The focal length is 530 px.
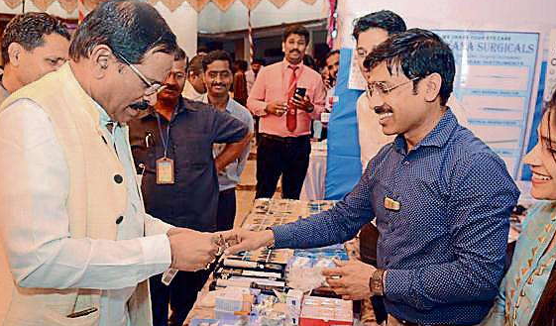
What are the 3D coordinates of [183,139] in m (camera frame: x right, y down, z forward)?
(-0.46, -0.11, 2.56)

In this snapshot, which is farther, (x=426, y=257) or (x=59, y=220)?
(x=426, y=257)

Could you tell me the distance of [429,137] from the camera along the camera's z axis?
1502 mm

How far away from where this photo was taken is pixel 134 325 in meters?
1.58

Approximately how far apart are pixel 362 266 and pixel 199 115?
1346 millimetres

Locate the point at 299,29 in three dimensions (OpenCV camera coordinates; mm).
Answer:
(182, -1119, 4439)

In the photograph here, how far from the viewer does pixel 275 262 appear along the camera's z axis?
2.00 metres

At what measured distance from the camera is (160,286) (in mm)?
2492

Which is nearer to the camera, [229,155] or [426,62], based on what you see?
[426,62]

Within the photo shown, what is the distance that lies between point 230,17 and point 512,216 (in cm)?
1084

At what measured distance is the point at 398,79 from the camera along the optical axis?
1.52 meters

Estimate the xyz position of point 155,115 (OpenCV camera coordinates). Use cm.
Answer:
(-59, -23, 256)

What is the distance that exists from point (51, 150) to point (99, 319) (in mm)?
467

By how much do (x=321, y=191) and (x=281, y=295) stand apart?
3004 mm

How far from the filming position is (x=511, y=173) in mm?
3293

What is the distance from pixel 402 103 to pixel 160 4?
8.25 m

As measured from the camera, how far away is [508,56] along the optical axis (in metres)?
3.15

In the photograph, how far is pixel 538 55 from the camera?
3.15 m

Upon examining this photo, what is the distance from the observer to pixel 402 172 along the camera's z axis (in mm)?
1543

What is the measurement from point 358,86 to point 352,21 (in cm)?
39

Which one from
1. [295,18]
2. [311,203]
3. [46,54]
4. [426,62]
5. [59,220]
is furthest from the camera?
[295,18]

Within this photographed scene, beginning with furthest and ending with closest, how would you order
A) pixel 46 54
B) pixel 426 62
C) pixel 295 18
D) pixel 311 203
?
pixel 295 18 > pixel 311 203 > pixel 46 54 > pixel 426 62

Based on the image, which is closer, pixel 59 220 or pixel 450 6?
pixel 59 220
